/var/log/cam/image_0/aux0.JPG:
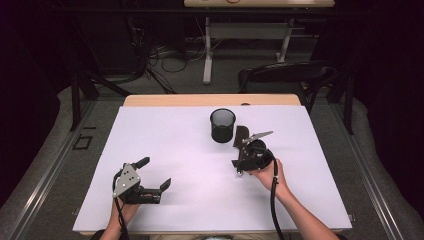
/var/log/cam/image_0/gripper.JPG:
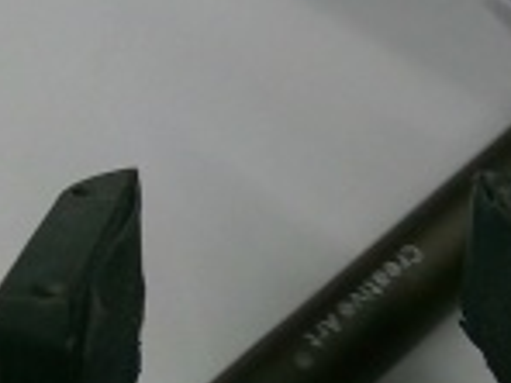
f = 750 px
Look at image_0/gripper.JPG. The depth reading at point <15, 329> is 2.7 inches.
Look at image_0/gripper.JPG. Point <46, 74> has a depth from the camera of 6.9 inches.
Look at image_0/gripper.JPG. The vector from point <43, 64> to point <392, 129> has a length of 3.3 inches.
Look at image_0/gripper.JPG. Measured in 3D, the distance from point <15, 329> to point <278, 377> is 2.6 inches.
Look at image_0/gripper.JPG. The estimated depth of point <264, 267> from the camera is 6.0 inches.
